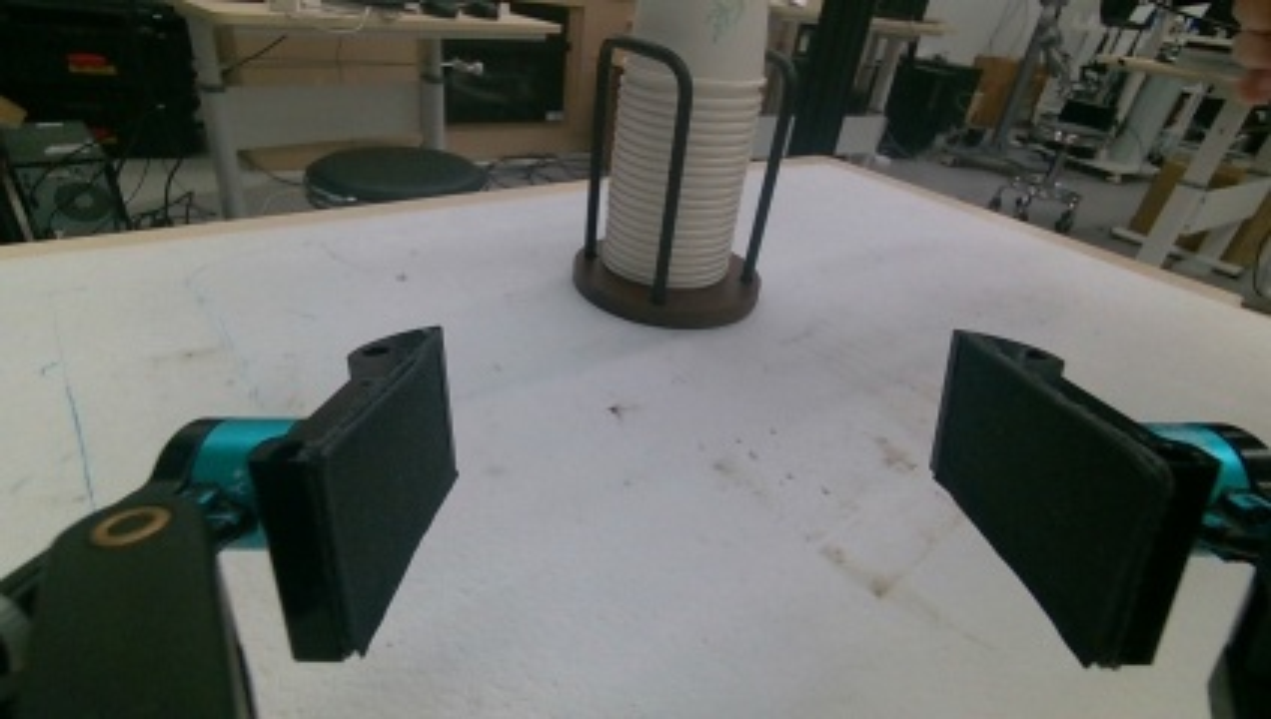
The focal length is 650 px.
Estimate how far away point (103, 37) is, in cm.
211.9
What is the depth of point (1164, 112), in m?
3.68
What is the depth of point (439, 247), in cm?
39.2
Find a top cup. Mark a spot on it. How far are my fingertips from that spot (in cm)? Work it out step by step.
Where the fingertips would meet: pixel (691, 402), depth: about 11.4 cm
Top cup: pixel (711, 31), depth: about 28.9 cm
Ahead = object depth - fingertip depth = 28.9 - 11.4 = 17.5 cm
Right of the fingertips: about 2.4 cm
Down from the fingertips: about -15.4 cm
Distance = sqrt(ahead^2 + right^2 + down^2) = sqrt(17.5^2 + 2.4^2 + (-15.4)^2) = 23.4 cm
